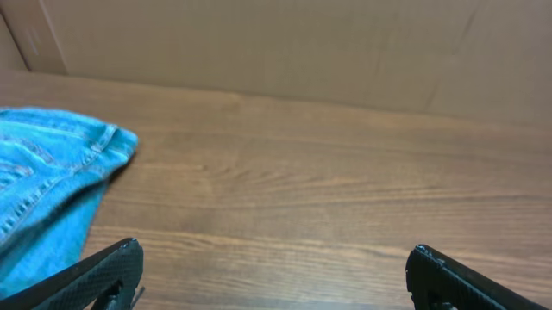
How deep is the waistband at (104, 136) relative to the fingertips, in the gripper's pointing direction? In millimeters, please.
277
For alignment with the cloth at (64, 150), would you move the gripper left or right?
left
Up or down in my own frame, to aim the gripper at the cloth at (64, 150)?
down
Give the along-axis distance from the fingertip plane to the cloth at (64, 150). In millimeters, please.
242
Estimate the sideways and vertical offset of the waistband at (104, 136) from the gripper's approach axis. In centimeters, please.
23.2 to the left, 7.0 down
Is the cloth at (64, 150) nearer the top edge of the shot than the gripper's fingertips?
yes
